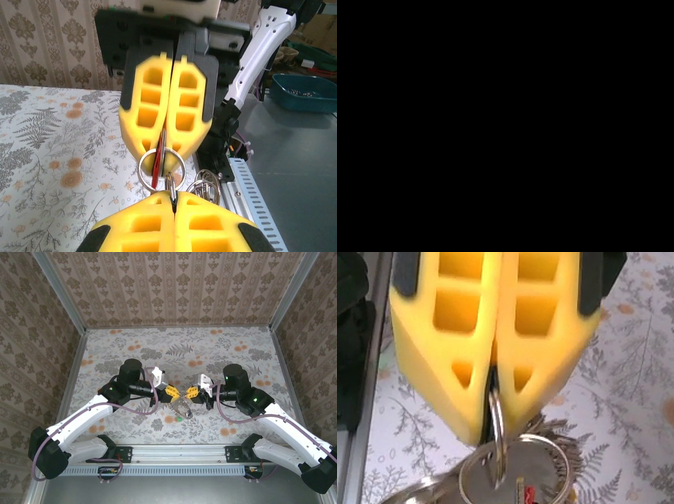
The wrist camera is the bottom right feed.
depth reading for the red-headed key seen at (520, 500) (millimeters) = 87
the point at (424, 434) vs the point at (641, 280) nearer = point at (424, 434)
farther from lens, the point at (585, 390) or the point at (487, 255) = point at (585, 390)
